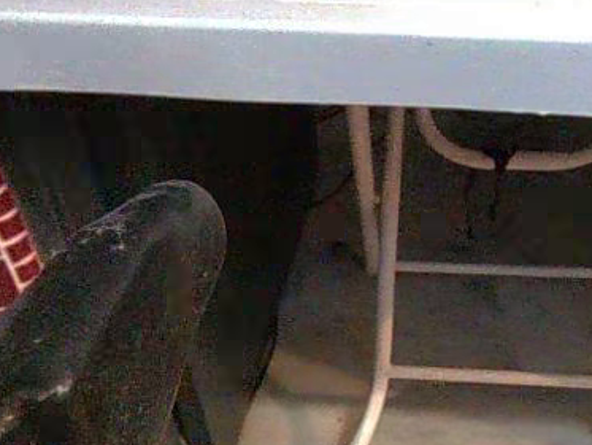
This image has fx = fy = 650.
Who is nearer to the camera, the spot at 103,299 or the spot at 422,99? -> the spot at 103,299
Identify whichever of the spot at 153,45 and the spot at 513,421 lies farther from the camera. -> the spot at 513,421
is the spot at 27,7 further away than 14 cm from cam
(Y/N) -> Y
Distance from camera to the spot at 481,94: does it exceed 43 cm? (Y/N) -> N
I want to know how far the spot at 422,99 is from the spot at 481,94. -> about 2.8 cm
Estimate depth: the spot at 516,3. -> about 30.8 cm
